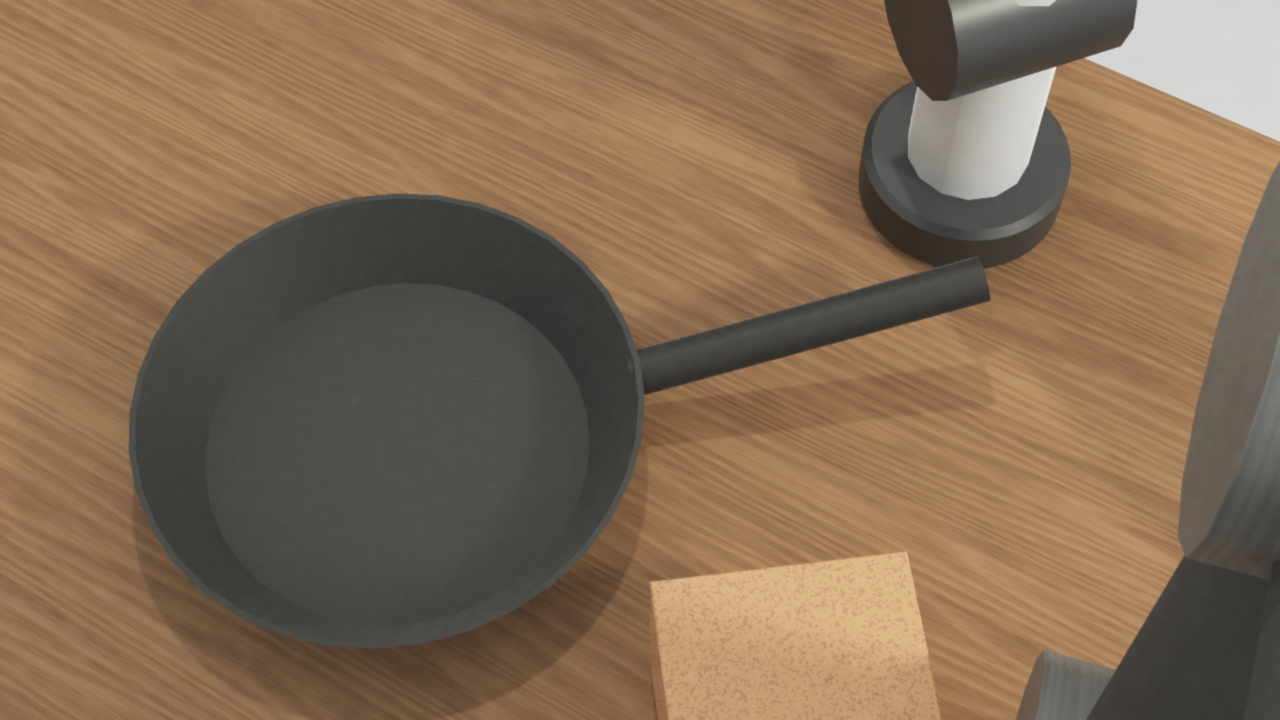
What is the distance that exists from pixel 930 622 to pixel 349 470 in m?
0.285

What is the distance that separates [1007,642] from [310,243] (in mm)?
389

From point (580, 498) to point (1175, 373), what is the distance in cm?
30.2

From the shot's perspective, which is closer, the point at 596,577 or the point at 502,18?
the point at 596,577

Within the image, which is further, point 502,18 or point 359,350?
point 502,18

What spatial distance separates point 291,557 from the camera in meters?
0.896

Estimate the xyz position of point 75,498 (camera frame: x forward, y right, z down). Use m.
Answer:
(0.917, -0.271, 0.067)

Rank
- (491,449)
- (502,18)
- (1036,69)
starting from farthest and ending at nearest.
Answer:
1. (502,18)
2. (491,449)
3. (1036,69)

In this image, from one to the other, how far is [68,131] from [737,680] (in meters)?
0.500

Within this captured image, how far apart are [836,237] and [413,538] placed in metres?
0.270

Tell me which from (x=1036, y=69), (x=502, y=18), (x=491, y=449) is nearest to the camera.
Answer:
(x=1036, y=69)

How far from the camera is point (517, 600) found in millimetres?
841

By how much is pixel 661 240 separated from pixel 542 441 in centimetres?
13.2

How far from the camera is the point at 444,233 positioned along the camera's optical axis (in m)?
0.955

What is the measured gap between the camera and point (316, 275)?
0.959 metres

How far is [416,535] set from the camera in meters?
0.901

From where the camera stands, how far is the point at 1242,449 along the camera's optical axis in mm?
400

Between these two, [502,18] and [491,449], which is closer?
[491,449]

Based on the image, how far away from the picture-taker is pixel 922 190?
3.148ft

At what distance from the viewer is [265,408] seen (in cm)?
93.6

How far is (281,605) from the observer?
874 millimetres

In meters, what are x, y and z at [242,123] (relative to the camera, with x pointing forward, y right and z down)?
(1.027, -0.214, -0.127)

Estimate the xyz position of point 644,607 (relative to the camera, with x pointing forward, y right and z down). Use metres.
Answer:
(0.887, 0.002, 0.115)
